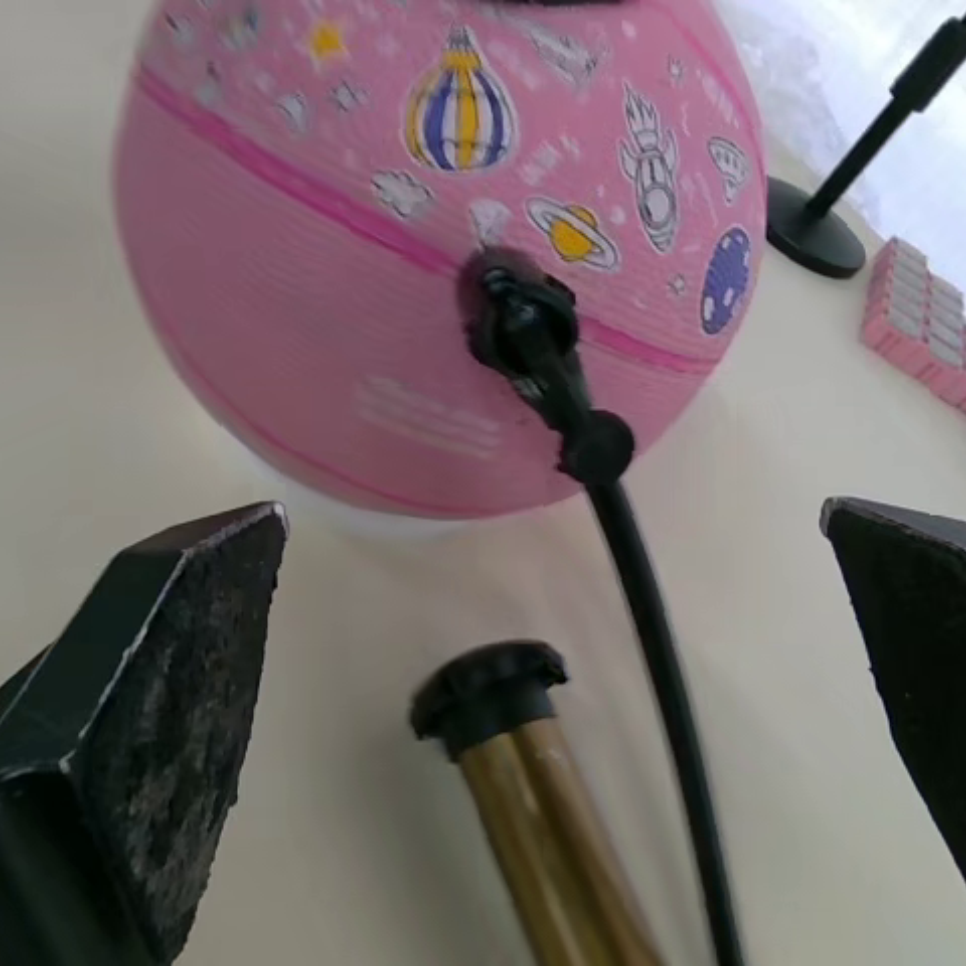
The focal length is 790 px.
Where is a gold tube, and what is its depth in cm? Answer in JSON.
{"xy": [556, 856], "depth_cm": 18.1}
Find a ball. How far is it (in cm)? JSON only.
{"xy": [325, 151], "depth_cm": 15.0}
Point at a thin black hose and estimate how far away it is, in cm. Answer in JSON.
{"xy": [610, 504], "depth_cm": 16.2}
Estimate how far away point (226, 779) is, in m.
0.079
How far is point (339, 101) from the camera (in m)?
0.148
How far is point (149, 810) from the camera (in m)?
0.064
